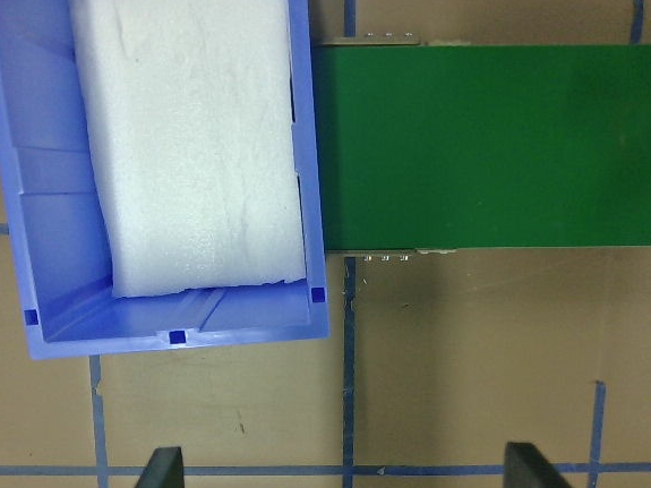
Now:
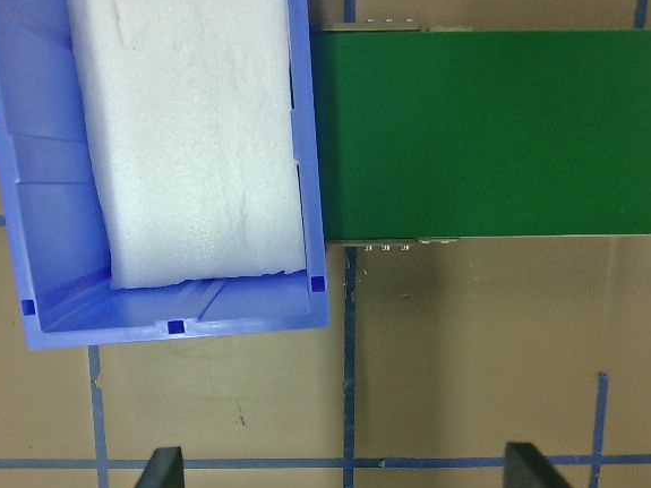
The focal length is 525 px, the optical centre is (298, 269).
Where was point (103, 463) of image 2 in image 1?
[104, 470]
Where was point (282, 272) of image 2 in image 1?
[282, 281]
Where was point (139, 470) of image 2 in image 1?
[139, 475]
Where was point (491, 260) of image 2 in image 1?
[490, 270]
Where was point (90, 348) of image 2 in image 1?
[91, 357]
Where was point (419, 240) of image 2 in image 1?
[418, 251]
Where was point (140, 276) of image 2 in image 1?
[142, 285]
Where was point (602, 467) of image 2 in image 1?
[600, 475]
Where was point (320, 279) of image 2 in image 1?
[321, 289]
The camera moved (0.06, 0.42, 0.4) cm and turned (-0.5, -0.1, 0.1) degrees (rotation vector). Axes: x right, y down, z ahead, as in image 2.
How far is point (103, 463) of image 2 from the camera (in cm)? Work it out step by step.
Same point in image 1: (104, 470)
Lens distortion: small
Without the rotation = (104, 470) rotated by (0.5, 0.1, -0.1) degrees = (106, 465)
Disparity in x = 106 − 103 = 3 px, too small to triangulate
Depth by eye ≈ 50.6 cm
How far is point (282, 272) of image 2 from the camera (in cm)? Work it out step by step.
Same point in image 1: (282, 281)
Lens distortion: small
Without the rotation = (282, 281) rotated by (0.5, 0.1, -0.1) degrees = (283, 276)
Disparity in y = 276 − 272 = 4 px, too small to triangulate
Depth by eye ≈ 44.4 cm
